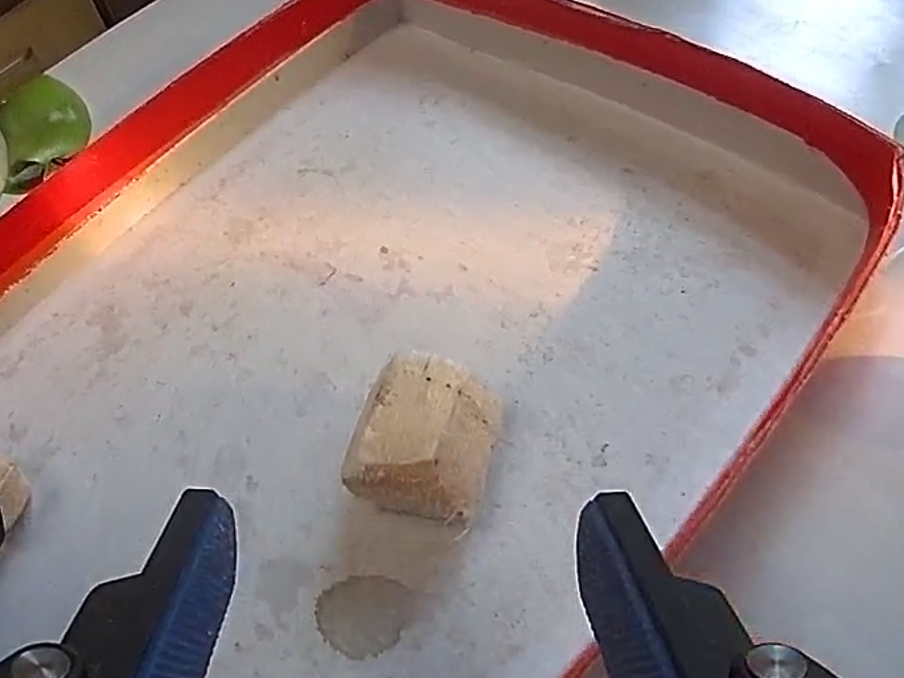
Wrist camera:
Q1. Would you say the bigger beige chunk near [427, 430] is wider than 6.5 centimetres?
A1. No

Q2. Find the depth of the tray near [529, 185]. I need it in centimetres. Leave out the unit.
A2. 23.4

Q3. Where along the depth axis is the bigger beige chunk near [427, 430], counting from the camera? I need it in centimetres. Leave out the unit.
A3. 16.2

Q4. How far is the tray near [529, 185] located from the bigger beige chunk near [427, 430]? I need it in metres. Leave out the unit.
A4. 0.098

